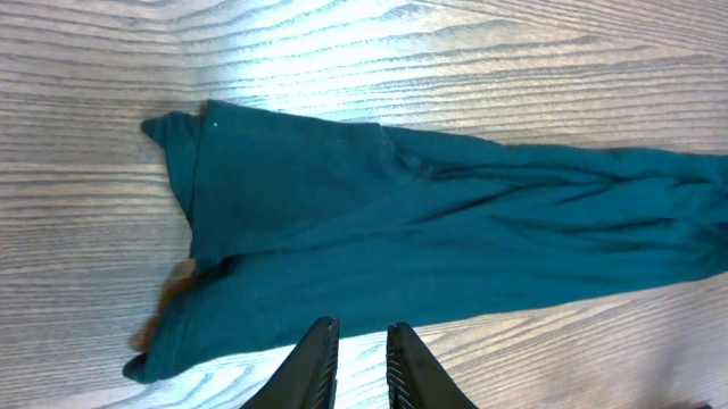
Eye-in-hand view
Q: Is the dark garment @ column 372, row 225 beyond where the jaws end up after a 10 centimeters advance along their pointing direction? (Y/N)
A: Y
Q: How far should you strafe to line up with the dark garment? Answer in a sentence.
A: The horizontal offset in the image from the tool tip to the dark garment is 0.6 centimeters to the right.
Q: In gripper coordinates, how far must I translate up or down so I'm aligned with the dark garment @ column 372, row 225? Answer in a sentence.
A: In the end effector's frame, the vertical correction needed to align with the dark garment @ column 372, row 225 is 6.7 centimeters down.
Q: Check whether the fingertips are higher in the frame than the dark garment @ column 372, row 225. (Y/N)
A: N.
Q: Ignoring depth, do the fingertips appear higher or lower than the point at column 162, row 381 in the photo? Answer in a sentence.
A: The fingertips are higher in the photo.
